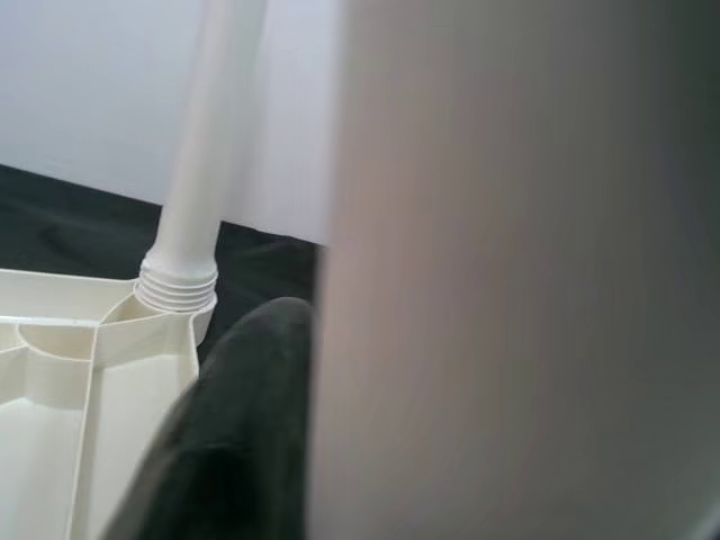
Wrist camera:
What is the range offset of pixel (x=141, y=314) behind the leg at (x=506, y=280)?
1) 17.9 inches 2) 35.4 inches 3) 69.7 inches 4) 9.1 inches
-> 4
What is the range offset of pixel (x=136, y=365) behind pixel (x=384, y=396)?
1) 8.3 inches 2) 11.7 inches
-> 1
What is the range offset of pixel (x=228, y=52) behind pixel (x=668, y=470)?
1) 7.2 inches 2) 3.4 inches 3) 1.6 inches 4) 0.8 inches
-> 1
In this picture, how far from the camera is pixel (x=565, y=487)?
1) 0.6 inches 2) 3.1 inches 3) 1.8 inches 4) 1.1 inches
-> 2
Depth reading at pixel (x=642, y=420)?
1) 3.0 inches 2) 1.1 inches 3) 1.8 inches
-> 1
From the leg at (x=506, y=280), how far is pixel (x=141, y=314)?
1) 5.9 inches 2) 11.5 inches 3) 22.4 inches 4) 3.0 inches
-> 2
Pixel (x=384, y=396) is how far from pixel (x=668, y=470)?
1) 1.5 inches 2) 1.0 inches 3) 2.1 inches
-> 3
Estimate, in the real 3D scene, the distance from pixel (x=136, y=365) to pixel (x=228, y=52).
1) 15.2 inches 2) 4.4 inches 3) 8.1 inches
-> 3
